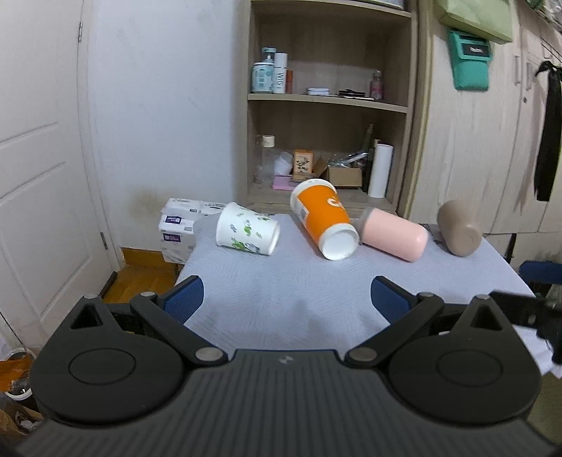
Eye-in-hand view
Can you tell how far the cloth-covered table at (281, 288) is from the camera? approximately 32.8 centimeters
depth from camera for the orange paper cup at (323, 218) approximately 38.4 centimeters
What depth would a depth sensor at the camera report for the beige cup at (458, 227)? approximately 38.1 centimeters
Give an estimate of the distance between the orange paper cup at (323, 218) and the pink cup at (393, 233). approximately 11.3 centimeters
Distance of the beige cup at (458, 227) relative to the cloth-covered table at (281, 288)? approximately 31.8 centimeters
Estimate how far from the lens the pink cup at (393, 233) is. approximately 38.2 centimeters
